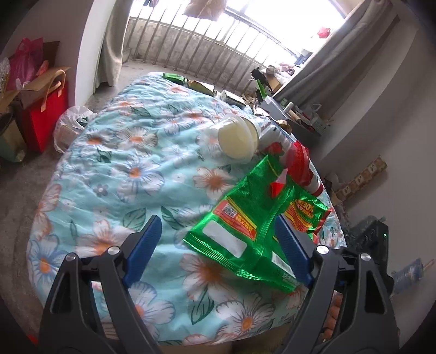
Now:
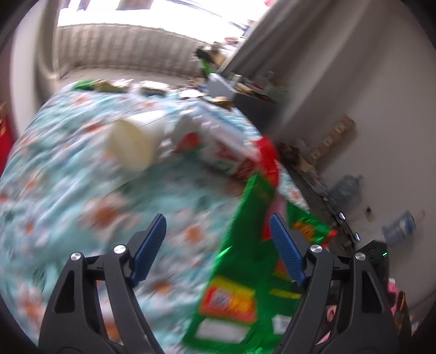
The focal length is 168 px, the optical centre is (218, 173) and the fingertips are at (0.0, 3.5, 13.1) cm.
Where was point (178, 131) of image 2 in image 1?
[267, 139]
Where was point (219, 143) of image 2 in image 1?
[295, 155]
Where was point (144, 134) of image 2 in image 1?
[256, 134]
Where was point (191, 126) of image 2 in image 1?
[279, 137]
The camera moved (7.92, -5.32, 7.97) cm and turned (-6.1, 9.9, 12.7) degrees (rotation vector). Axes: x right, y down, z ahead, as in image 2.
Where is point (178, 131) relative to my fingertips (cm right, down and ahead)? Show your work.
Same point in image 1: (267, 139)
Lens distortion: too large to triangulate
Estimated depth ≈ 23.5 cm
Right of the camera ≈ -5.9 cm
Down from the camera ≈ -6.1 cm
From the fingertips = (right, down, depth) - fingertips = (-5.9, -6.1, 23.5) - (0.0, 3.5, 13.1) = (-5.9, -9.6, 10.4) cm
Would closing now pinch that exact spot? no
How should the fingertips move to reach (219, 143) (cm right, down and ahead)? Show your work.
Same point in image 1: (295, 155)
Lens distortion: too large to triangulate
Estimated depth ≈ 24.8 cm
Right of the camera ≈ 0.0 cm
Down from the camera ≈ -4.5 cm
From the fingertips = (right, down, depth) - fingertips = (0.0, -4.5, 24.8) - (0.0, 3.5, 13.1) = (0.0, -8.0, 11.7) cm
Would closing now pinch that exact spot? no
